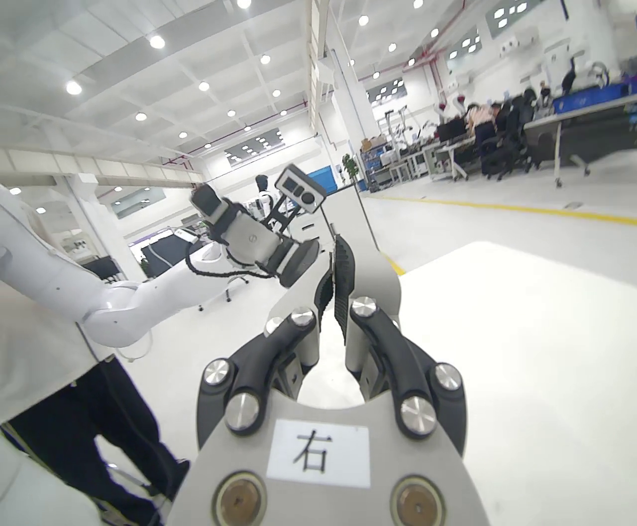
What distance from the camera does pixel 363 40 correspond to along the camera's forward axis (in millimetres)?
4416

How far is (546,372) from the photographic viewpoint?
0.789 feet

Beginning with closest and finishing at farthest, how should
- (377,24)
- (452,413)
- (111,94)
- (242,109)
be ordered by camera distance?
(452,413) → (111,94) → (377,24) → (242,109)

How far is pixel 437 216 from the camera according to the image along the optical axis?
2.988 m

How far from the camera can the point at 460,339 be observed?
335 mm

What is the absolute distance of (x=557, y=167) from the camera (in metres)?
2.356

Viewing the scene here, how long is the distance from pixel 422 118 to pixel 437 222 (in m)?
4.111

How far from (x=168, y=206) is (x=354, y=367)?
22.143ft

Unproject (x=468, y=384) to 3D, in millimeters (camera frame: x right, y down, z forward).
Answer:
(176, 162, 274)

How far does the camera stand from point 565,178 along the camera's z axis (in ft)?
7.478

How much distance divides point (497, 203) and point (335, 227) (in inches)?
70.73

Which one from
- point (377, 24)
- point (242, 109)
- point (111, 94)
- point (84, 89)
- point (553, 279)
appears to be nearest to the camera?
point (553, 279)

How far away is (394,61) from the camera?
556.2cm

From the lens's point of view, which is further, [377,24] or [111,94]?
[377,24]

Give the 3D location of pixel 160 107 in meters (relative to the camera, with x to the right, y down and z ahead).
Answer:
(-2.809, -2.474, 3.969)

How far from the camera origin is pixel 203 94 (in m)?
4.188

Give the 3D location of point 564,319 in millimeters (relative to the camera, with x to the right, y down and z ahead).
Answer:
(309, 90, 282)

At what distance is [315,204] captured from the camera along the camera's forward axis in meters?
0.316

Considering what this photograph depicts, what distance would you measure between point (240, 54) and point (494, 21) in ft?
15.613

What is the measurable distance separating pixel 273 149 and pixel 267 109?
0.941 metres

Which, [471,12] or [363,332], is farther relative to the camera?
[471,12]

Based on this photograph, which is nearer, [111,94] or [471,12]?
[111,94]
